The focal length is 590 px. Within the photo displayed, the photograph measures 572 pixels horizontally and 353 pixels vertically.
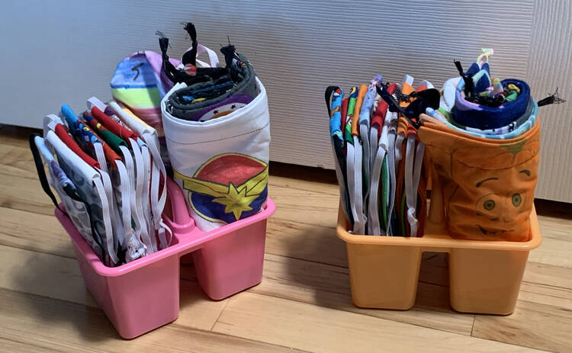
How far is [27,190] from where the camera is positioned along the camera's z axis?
4.53 ft

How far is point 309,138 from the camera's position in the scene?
1.32 metres

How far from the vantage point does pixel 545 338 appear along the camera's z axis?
969mm

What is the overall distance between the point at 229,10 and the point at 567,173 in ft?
2.48

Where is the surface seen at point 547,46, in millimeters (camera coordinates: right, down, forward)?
(470, -233, 1067)

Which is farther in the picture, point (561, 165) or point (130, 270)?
point (561, 165)

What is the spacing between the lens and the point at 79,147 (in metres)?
0.92

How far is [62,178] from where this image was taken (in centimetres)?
86

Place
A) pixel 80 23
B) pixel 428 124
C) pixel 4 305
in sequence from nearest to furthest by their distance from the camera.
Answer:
1. pixel 428 124
2. pixel 4 305
3. pixel 80 23

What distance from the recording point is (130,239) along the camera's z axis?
0.91 metres

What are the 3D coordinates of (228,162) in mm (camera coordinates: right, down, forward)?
(-92, -22, 950)

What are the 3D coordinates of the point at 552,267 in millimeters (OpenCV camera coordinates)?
(502, 172, 1118)

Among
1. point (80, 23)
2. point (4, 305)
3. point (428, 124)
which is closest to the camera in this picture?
point (428, 124)

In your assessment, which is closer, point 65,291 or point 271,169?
point 65,291

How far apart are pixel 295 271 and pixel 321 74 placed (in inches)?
15.9

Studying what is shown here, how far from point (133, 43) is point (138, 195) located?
1.70 feet

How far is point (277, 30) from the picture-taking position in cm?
120

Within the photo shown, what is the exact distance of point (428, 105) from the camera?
924mm

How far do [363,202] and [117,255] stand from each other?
40 centimetres

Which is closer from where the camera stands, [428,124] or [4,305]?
[428,124]

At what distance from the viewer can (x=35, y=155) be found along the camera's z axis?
942mm

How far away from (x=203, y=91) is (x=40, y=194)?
63 cm

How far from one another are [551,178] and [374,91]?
18.2 inches
